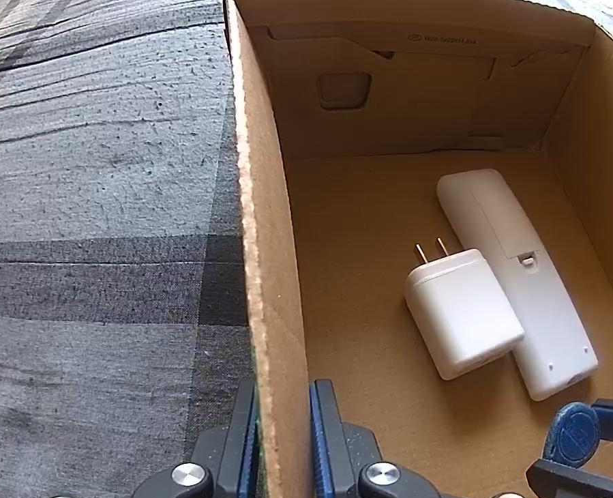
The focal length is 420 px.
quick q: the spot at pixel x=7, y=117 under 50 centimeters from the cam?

yes

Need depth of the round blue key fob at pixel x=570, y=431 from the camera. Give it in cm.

13.0 centimeters

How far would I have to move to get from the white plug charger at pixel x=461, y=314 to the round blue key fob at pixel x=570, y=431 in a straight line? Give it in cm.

7.0 centimeters

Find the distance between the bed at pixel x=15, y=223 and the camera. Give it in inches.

9.1 inches

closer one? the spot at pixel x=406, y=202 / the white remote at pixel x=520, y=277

the white remote at pixel x=520, y=277

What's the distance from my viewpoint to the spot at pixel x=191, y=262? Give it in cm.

21.7 centimeters

